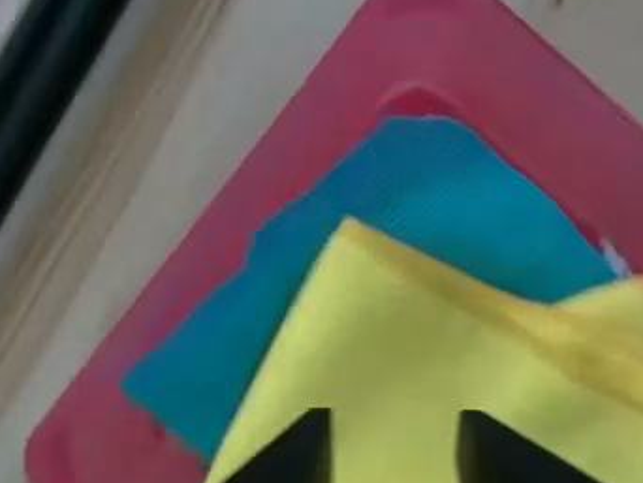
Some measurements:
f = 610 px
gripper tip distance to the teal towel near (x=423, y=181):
5.3 inches
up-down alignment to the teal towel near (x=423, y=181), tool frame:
1.3 inches up
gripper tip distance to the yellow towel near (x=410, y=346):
3.5 inches
